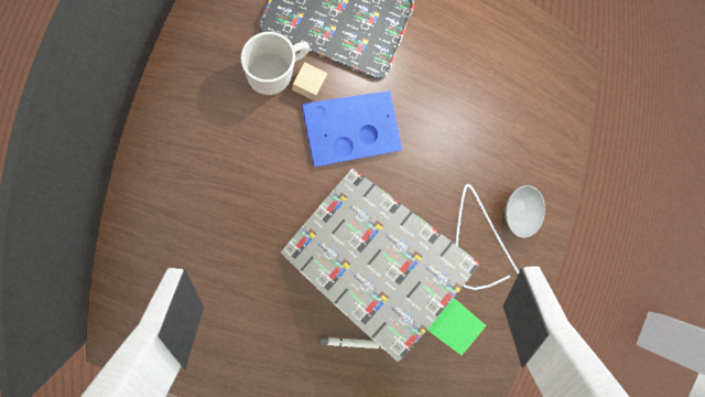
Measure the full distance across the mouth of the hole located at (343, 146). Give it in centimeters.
3.1
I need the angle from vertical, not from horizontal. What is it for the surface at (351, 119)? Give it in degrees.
90
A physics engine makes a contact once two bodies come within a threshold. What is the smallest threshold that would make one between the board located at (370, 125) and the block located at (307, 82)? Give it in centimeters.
0.6
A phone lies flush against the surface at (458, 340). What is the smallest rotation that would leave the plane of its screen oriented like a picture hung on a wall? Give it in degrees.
90
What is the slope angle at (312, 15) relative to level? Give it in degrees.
0
